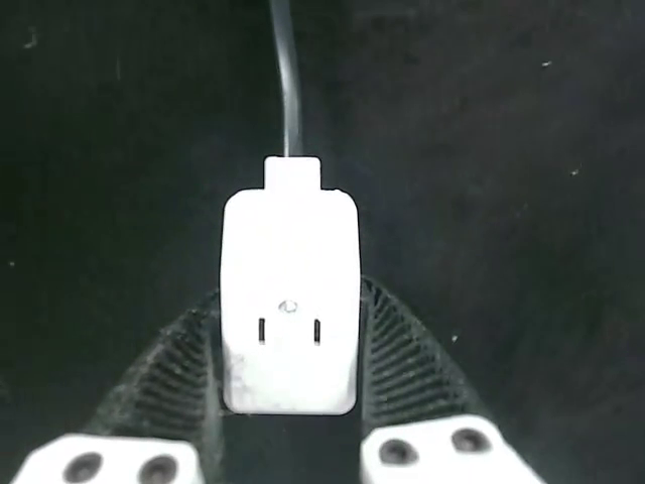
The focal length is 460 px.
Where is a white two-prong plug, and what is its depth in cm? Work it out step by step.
Pixel: (289, 269)
Edges: (290, 157), (290, 412)
Size in pixels = 412 − 157 = 255 px
Actual size ≈ 6.0 cm
Distance from the camera = focal length × actual size ÷ size in pixels = 460 × 6.0 ÷ 255 = 10.8 cm
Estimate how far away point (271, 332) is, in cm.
10.5
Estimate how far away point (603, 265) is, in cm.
14.0
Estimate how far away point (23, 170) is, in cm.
12.6
